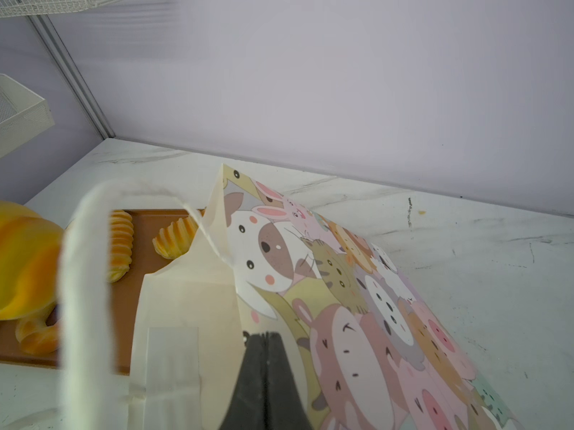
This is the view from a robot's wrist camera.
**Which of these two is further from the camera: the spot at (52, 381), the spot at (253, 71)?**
I'd go with the spot at (253, 71).

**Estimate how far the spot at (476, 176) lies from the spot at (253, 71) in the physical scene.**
It comes to 45.7 cm.

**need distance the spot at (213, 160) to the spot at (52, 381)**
Best guess: 46.9 cm.

